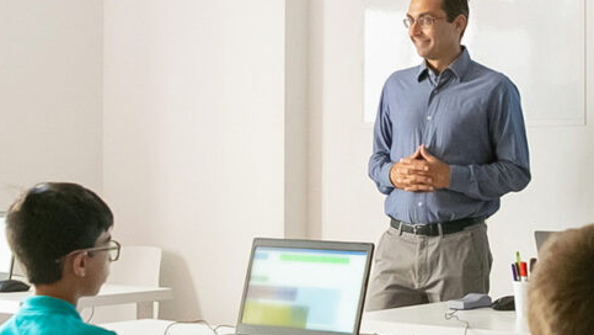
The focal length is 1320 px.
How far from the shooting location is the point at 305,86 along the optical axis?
567 centimetres

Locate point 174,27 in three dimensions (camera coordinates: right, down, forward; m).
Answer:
(-0.55, -0.63, 6.04)

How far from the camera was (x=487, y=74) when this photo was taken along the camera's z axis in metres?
4.44

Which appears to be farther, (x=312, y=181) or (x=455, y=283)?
(x=312, y=181)

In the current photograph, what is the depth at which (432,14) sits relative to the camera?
4.41m

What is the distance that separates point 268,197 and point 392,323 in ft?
6.95

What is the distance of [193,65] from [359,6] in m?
0.88

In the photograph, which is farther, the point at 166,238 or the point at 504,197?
the point at 166,238

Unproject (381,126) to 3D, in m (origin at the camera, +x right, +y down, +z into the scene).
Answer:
(0.31, -0.15, 4.74)

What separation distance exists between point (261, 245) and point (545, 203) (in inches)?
78.0

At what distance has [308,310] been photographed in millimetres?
3026

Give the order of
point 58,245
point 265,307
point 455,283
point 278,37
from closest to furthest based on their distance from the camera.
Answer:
point 58,245 < point 265,307 < point 455,283 < point 278,37

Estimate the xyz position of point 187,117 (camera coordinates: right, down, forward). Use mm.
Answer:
(-488, -222, 5976)

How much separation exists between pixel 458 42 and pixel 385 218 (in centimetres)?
108

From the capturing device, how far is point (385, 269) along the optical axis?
178 inches

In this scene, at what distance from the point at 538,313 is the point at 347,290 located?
1413 millimetres

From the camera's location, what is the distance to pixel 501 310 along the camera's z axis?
3.79 m

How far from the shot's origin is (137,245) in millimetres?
6132

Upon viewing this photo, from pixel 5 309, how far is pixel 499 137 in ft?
5.92

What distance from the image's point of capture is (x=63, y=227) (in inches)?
102

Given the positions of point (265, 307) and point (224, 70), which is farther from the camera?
point (224, 70)

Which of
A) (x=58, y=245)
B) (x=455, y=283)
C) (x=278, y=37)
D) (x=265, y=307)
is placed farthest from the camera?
(x=278, y=37)

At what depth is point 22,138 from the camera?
6021 millimetres
